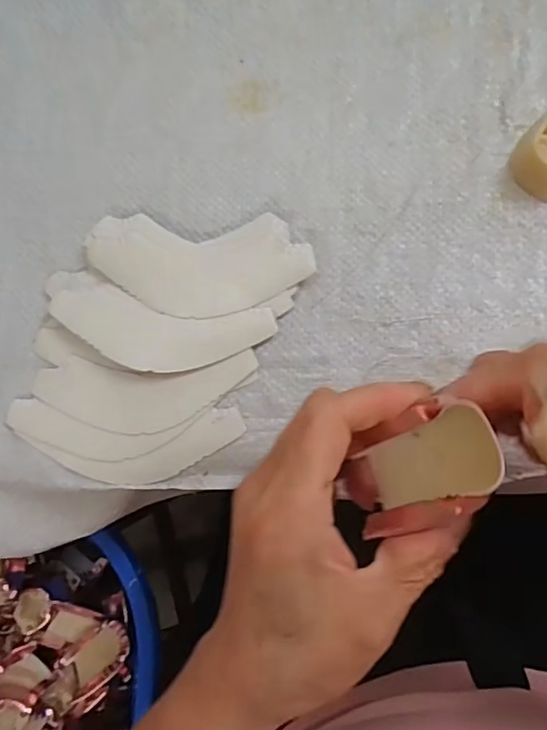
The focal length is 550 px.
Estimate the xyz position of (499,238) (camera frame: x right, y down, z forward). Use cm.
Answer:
(11.6, -6.5, 27.4)

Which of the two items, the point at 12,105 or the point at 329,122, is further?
the point at 12,105

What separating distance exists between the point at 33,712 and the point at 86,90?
0.42 m

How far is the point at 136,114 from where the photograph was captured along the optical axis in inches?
12.47

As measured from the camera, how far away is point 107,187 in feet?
1.02

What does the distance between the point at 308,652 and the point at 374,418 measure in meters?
0.08

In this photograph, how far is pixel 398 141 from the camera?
0.947 ft

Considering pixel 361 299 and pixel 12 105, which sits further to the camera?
pixel 12 105

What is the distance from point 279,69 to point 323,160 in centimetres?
6.0

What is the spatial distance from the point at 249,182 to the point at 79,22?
14.5cm

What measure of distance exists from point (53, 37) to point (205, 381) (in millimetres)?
226

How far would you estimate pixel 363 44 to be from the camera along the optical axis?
0.984ft

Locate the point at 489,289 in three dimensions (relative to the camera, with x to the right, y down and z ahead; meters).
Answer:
(0.109, -0.038, 0.270)

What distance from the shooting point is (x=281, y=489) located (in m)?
0.17

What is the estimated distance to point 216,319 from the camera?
0.916 ft

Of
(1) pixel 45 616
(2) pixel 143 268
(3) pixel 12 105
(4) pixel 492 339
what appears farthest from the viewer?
(1) pixel 45 616

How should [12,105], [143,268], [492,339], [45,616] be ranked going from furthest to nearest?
[45,616]
[12,105]
[143,268]
[492,339]

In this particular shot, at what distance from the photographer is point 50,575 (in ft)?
1.40

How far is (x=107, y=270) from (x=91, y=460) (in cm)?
10.0

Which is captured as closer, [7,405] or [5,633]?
[7,405]

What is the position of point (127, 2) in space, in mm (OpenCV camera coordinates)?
(-84, -210, 325)

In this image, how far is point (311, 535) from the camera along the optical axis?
0.17 metres

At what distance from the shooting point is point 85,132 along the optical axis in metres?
0.32
